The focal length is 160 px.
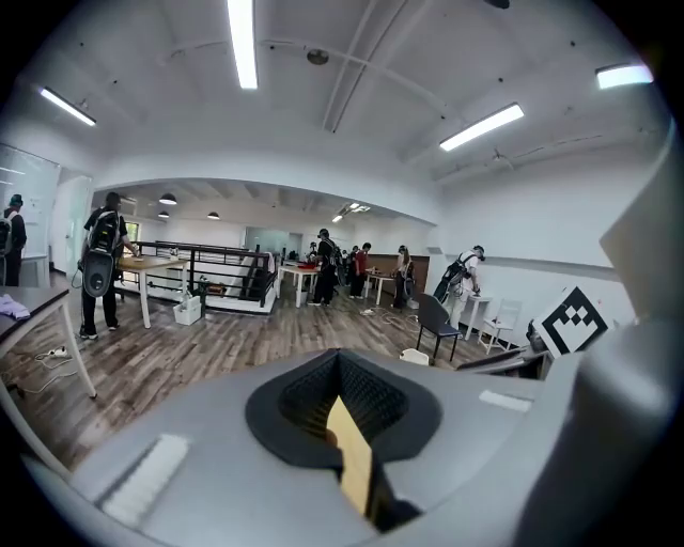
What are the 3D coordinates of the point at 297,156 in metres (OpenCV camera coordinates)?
(-0.742, -2.032, 2.473)

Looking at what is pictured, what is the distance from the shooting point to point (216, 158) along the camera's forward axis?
2.049 m

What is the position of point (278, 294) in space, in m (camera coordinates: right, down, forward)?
(-1.447, 0.567, 3.668)

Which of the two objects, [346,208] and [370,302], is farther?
[346,208]

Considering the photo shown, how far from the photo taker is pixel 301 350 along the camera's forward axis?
1717 mm

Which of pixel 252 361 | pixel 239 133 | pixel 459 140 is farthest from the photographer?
pixel 239 133

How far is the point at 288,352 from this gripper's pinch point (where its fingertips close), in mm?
1851

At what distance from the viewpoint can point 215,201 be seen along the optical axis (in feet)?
14.169

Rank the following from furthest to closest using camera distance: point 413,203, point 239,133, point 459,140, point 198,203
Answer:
point 198,203, point 413,203, point 239,133, point 459,140

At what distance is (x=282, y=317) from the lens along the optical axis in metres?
2.582

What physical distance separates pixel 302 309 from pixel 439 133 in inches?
169.35

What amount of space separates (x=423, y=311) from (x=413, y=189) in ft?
9.225

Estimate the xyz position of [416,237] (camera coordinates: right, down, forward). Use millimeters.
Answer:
(2328, -997, 4568)

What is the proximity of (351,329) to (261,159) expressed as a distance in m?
3.263

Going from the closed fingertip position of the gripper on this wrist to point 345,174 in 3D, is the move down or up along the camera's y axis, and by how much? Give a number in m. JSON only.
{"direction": "up", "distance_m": 1.855}

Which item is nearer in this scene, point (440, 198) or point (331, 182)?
point (331, 182)

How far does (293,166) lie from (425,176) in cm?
307.7

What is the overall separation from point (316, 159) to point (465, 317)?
4.332m

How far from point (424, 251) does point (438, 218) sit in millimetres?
1050

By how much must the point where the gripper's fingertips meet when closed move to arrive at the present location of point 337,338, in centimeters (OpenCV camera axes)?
(-4.0, 89.8, 205.1)

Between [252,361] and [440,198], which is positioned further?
[440,198]

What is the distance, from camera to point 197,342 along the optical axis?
137.5 cm

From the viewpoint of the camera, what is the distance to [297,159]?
2482 millimetres

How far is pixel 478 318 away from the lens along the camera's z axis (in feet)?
8.597

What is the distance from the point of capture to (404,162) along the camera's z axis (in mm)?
3068

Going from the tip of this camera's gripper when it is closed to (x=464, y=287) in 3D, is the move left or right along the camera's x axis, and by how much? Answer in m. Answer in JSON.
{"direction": "right", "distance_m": 2.232}

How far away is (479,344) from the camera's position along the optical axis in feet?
7.057
